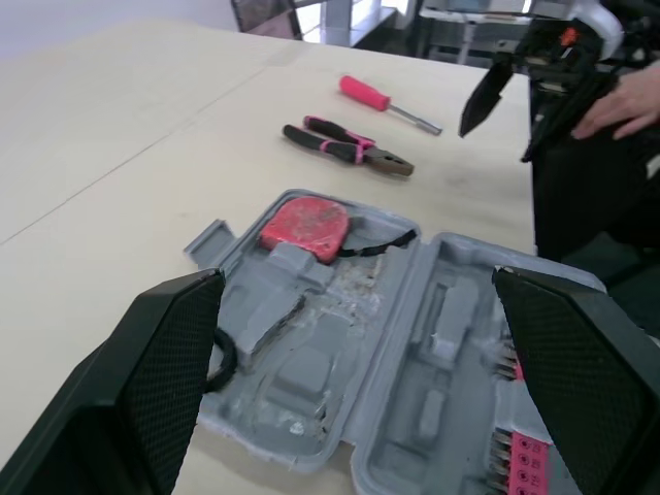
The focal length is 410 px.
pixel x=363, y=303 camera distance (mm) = 268
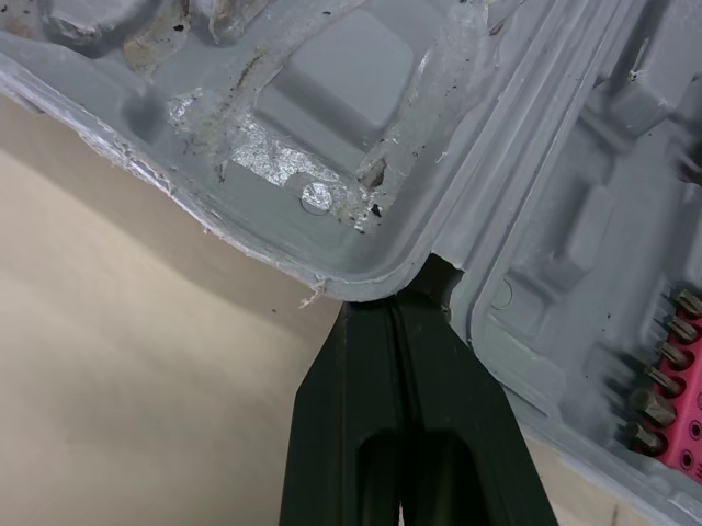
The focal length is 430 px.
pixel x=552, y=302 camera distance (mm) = 113
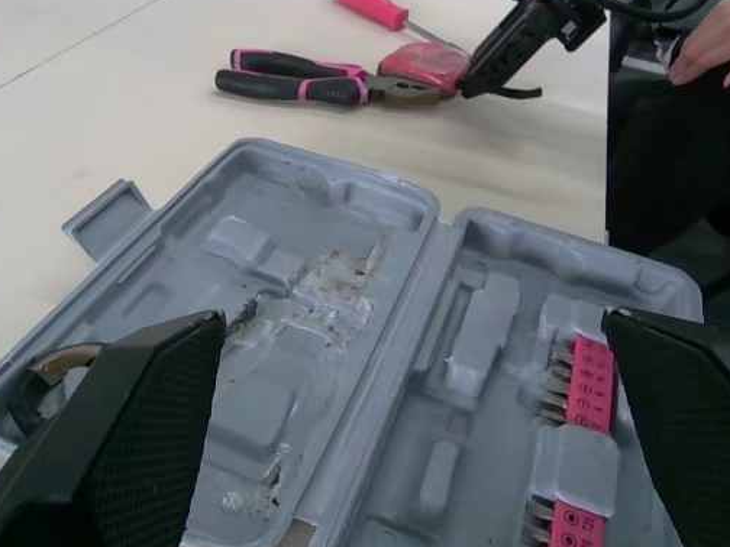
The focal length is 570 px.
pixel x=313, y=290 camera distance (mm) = 257
